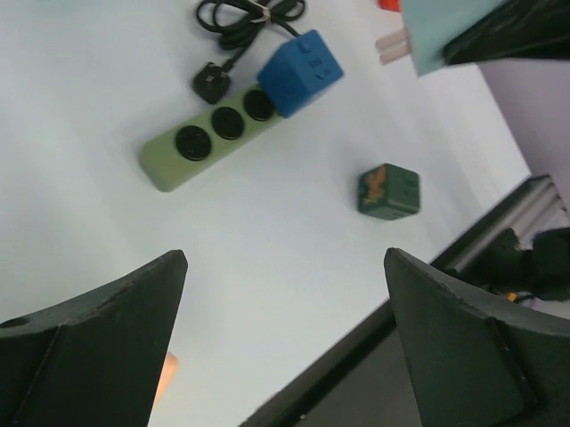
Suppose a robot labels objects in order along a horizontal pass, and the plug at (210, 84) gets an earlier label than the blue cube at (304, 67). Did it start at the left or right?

Left.

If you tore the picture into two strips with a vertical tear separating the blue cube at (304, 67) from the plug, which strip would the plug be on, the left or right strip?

Left.

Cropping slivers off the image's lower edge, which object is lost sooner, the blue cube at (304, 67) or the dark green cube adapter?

The dark green cube adapter.

